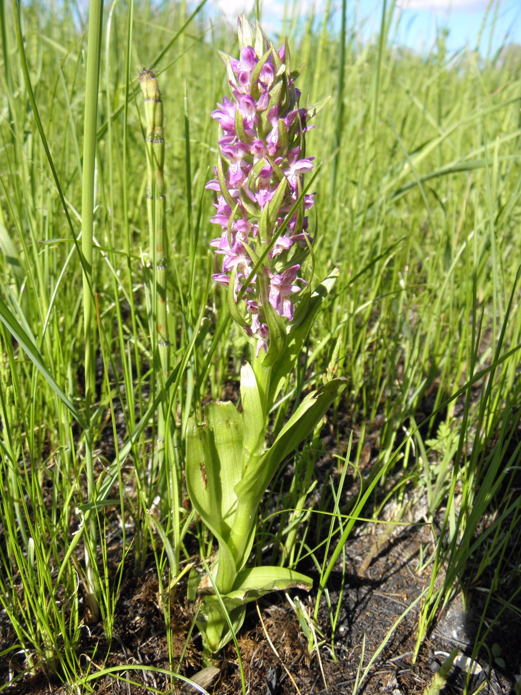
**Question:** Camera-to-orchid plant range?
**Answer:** around 8.8 inches

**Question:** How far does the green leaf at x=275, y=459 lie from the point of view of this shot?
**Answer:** around 9.3 inches

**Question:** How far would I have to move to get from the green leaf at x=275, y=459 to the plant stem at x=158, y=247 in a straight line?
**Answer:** around 4.1 inches

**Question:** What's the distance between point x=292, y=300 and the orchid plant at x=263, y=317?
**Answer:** around 0.6 inches

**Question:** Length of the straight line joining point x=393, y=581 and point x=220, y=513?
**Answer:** around 4.2 inches

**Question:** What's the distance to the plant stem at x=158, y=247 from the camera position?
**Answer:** around 9.9 inches

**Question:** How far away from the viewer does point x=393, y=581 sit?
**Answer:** around 11.6 inches

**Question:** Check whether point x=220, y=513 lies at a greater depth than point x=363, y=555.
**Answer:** nope

